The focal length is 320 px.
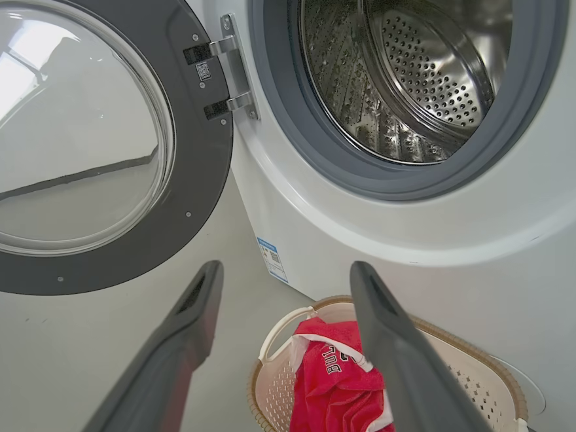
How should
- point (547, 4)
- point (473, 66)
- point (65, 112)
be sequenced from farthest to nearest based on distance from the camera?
point (473, 66), point (65, 112), point (547, 4)

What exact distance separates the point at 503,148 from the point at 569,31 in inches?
3.85

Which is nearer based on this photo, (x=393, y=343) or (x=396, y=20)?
(x=393, y=343)

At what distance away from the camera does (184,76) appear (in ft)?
1.523

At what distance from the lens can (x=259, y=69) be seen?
485mm

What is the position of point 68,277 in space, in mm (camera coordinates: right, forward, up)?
(-334, 470, -94)

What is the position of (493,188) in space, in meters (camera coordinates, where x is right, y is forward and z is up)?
(0.203, 0.324, 0.027)

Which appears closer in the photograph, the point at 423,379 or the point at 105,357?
the point at 423,379

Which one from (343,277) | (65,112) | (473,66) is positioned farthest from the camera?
(473,66)

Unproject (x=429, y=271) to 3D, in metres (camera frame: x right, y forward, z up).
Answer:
(0.178, 0.405, -0.071)

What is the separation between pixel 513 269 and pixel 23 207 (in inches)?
23.14

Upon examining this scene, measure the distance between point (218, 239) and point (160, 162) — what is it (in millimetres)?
619

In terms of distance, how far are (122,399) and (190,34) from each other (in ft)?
1.639

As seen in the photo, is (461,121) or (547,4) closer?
(547,4)

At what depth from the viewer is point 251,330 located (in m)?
0.713

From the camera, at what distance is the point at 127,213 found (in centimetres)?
48.5

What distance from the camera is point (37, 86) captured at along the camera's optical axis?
377mm

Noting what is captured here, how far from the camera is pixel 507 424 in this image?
0.344 m

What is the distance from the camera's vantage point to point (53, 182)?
42.0 cm

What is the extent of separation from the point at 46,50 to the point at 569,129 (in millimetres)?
527

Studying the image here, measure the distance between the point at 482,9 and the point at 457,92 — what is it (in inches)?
5.78

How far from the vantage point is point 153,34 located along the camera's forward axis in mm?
429

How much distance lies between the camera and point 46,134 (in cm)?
39.7
